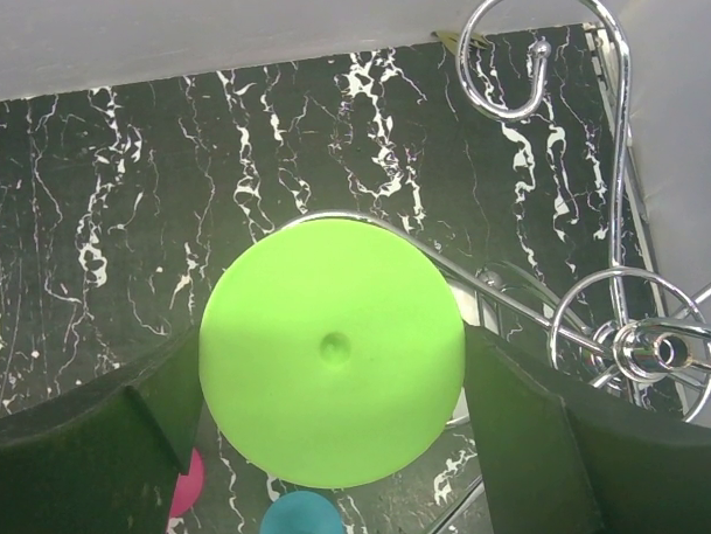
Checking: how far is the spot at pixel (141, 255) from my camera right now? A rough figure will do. 479 millimetres
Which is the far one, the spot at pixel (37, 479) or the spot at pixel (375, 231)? the spot at pixel (375, 231)
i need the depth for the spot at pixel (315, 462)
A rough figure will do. 135 millimetres
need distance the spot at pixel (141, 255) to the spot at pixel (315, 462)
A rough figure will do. 401 millimetres
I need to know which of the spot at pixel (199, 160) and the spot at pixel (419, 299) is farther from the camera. the spot at pixel (199, 160)
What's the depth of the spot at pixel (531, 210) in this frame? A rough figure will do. 513 millimetres
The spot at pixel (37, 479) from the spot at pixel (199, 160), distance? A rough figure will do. 470 millimetres
